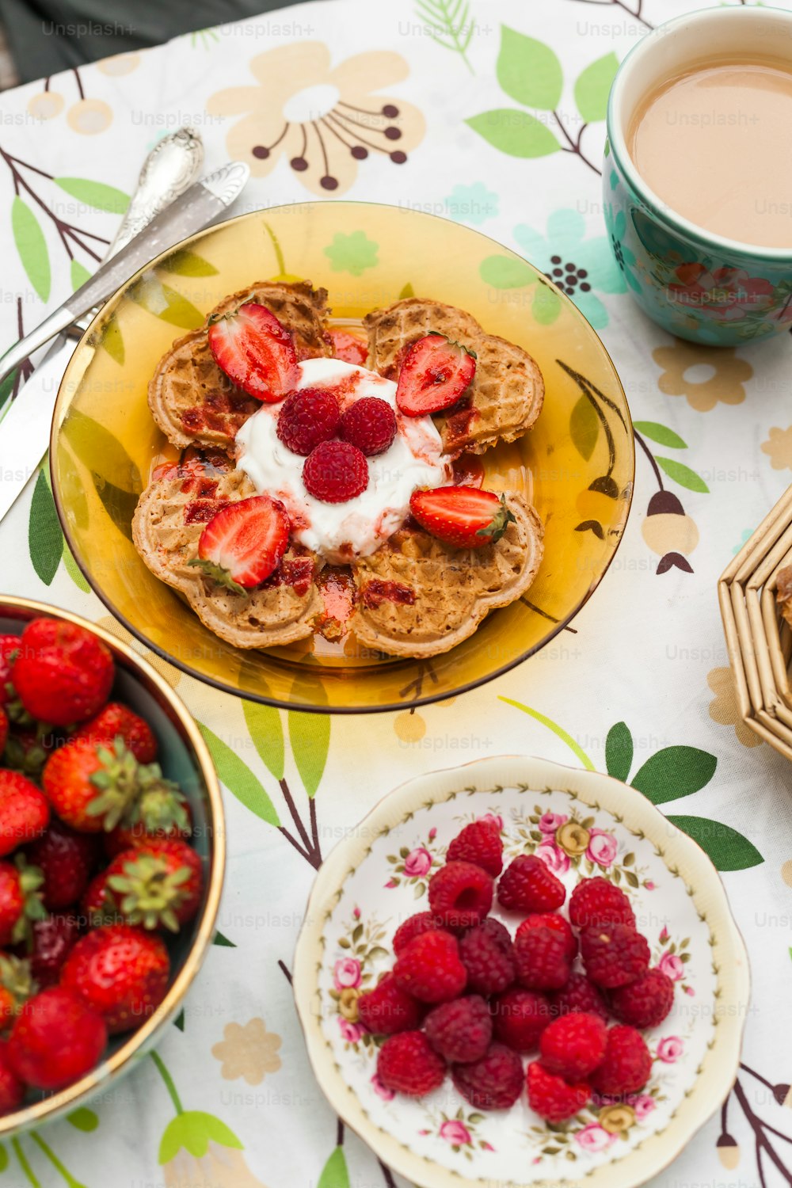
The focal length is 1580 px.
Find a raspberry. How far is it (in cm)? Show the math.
Location: (488, 957)
Edges: (485, 919), (490, 993)
Apparent span = sqrt((490 - 485)**2 + (993 - 919)**2) = 74 px
Real span ~ 2.4 cm
Distance = focal length * real span / apparent span = 1580 * 2.4 / 74 = 51.2 cm
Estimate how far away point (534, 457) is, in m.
0.610
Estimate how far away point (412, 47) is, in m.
0.680
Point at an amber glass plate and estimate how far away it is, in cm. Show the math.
Location: (354, 283)
Edges: (55, 430), (630, 444)
Apparent span = sqrt((630 - 55)**2 + (444 - 430)**2) = 575 px
Real span ~ 21.7 cm
Distance = focal length * real span / apparent span = 1580 * 21.7 / 575 = 59.6 cm
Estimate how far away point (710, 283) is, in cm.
58.1
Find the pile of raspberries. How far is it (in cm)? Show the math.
Location: (516, 986)
Edges: (395, 965), (664, 1014)
Apparent span = sqrt((664 - 395)**2 + (1014 - 965)**2) = 273 px
Real span ~ 8.9 cm
Distance = focal length * real span / apparent span = 1580 * 8.9 / 273 = 51.5 cm
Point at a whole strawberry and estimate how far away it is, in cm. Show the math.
Location: (97, 784)
Edges: (43, 784), (173, 784)
Apparent span = 173 - 43 = 130 px
Real span ~ 3.9 cm
Distance = focal length * real span / apparent span = 1580 * 3.9 / 130 = 47.4 cm
